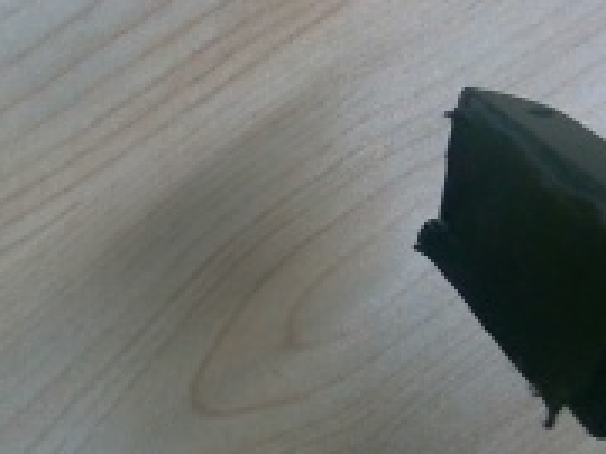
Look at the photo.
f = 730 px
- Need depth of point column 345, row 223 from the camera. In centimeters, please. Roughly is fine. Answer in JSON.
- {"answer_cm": 14}
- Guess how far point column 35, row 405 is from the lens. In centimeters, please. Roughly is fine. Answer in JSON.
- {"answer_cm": 14}
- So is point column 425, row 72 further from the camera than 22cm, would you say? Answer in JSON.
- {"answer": false}
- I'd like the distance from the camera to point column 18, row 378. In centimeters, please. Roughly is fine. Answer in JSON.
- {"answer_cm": 14}
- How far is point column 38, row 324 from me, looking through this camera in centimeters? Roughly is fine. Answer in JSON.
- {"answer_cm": 14}
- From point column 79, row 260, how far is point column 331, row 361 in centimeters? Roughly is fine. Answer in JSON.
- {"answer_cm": 5}
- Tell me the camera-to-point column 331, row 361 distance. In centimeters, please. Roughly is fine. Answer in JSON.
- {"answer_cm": 15}
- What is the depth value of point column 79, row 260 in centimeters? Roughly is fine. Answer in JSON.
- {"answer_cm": 14}
